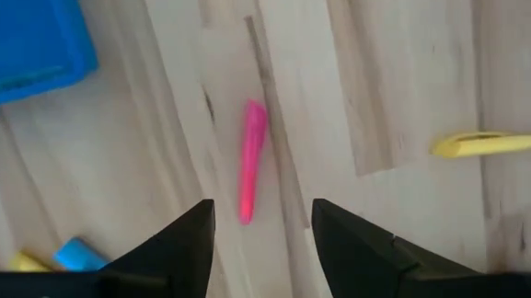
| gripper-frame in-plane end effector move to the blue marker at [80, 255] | Left by 0.124 meters and down by 0.079 meters |
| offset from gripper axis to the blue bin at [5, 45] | Left by 0.160 meters and up by 0.062 meters |
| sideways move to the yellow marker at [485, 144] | Right by 0.163 meters |
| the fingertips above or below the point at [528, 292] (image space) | Above |
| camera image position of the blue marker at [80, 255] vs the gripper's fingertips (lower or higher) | Lower |
